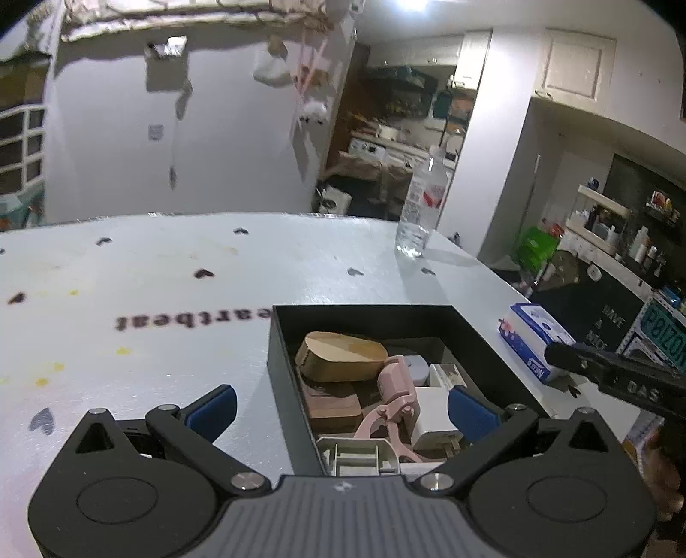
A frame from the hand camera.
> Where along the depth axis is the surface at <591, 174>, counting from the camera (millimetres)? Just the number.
1366
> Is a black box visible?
yes
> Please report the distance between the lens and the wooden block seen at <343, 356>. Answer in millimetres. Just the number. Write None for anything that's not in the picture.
260
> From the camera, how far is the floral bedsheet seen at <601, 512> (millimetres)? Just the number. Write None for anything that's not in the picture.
None
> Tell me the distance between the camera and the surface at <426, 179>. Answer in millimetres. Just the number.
538
